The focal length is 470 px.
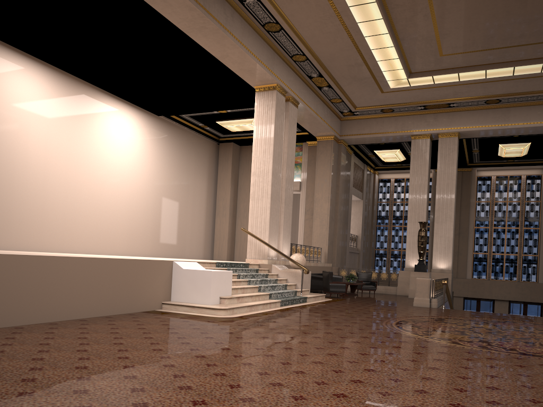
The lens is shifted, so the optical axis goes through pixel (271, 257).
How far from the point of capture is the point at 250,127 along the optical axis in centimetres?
1849

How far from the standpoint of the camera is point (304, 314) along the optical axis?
9622 millimetres

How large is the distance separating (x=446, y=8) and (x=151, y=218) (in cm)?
1176

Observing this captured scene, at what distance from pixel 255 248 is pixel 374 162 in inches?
506

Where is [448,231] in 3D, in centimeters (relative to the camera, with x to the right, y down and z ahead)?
(679, -99, 1788)

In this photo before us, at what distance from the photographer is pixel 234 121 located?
59.7 feet

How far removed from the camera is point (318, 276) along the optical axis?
52.6ft

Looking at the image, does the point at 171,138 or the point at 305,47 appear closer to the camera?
the point at 305,47

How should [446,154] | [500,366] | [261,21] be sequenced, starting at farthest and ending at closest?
[446,154] → [261,21] → [500,366]

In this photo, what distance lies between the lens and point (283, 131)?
15.0 metres

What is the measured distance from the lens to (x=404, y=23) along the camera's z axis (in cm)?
1216

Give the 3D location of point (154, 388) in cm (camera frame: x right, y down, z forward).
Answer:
(-93, 104, 372)

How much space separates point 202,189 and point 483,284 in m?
14.5

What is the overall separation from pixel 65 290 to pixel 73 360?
9.32ft

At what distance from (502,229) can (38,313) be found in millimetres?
22877

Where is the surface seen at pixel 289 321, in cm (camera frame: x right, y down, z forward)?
(32, 115, 830)

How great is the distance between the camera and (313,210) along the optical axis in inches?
796

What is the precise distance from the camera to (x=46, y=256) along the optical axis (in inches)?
264

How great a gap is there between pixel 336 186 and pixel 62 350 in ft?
53.0

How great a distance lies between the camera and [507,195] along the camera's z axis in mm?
23655

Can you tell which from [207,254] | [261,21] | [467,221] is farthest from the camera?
[467,221]

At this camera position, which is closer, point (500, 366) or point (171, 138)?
point (500, 366)

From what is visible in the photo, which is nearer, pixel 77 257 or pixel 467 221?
pixel 77 257
